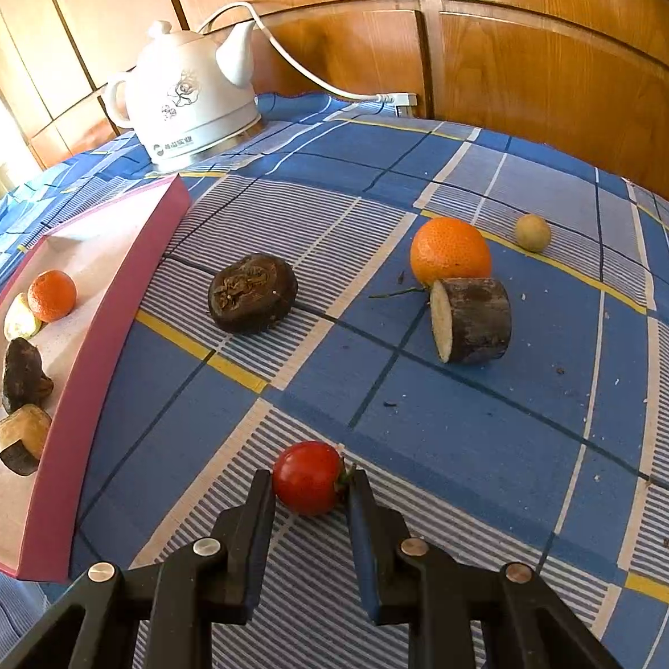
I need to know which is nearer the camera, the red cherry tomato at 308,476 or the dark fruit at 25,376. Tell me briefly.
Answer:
the red cherry tomato
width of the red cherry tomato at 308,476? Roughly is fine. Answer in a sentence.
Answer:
I'd estimate 2 cm.
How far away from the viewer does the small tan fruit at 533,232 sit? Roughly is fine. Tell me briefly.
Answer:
Looks like 16 cm.
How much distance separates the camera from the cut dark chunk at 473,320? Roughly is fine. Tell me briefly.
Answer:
12 cm or so.
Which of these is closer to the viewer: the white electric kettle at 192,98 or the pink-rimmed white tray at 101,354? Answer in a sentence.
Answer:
It looks like the pink-rimmed white tray is nearer.
